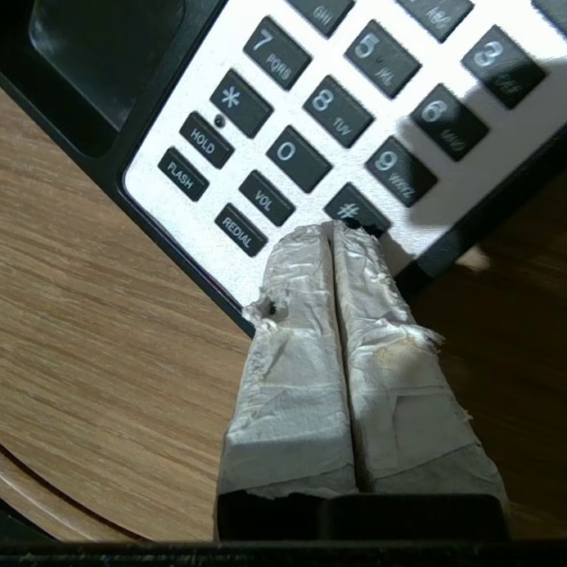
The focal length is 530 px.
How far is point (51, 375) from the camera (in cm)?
21.5
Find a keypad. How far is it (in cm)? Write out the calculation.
Pixel: (330, 105)
Edge pixels: (315, 90), (360, 134)
Size in the image = sqrt((360 - 315)**2 + (134 - 90)**2) = 63 px
Physical size ~ 1.4 cm
Depth = focal length * physical size / size in the image = 530 * 1.4 / 63 = 11.8 cm
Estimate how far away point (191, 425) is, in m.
0.197
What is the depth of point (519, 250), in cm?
14.7
